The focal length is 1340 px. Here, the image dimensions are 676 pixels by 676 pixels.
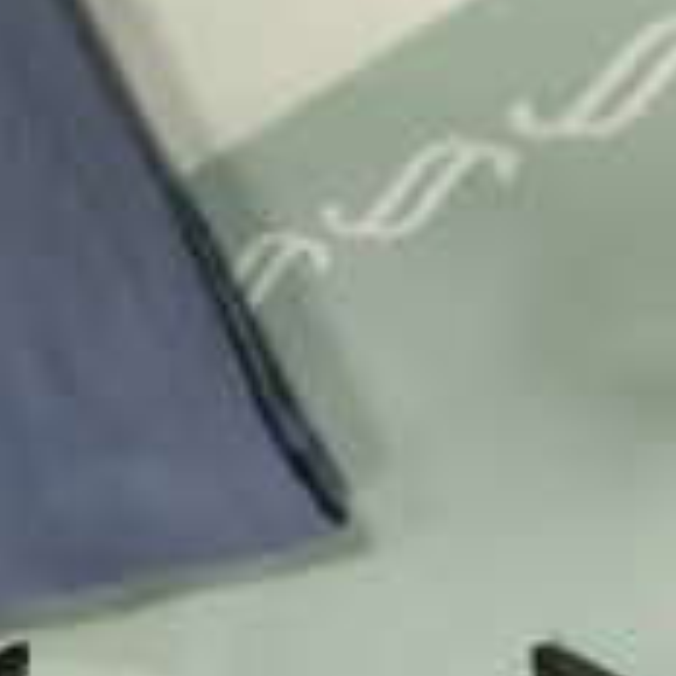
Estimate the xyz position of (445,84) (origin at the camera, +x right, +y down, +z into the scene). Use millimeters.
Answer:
(15, -36, 196)

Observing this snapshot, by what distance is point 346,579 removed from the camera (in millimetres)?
241

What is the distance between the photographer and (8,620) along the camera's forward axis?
0.987 ft

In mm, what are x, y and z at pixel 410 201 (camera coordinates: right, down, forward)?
(11, -21, 206)

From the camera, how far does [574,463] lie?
0.207m

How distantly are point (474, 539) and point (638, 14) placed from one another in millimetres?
88

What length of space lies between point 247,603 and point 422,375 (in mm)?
69

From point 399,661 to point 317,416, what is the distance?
49mm

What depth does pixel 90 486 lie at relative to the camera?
0.876ft

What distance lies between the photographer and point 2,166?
9.65 inches

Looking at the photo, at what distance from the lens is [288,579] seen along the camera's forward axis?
0.249 m

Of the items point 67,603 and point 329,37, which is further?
point 67,603

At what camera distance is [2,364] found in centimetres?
26.6

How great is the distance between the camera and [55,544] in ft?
0.918

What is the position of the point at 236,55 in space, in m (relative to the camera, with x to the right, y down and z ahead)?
(-0.016, -0.044, 0.213)

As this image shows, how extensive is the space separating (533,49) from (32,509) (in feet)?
0.494

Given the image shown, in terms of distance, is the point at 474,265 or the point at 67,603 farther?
the point at 67,603

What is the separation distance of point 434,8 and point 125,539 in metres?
0.128

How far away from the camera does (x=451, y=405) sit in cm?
21.5
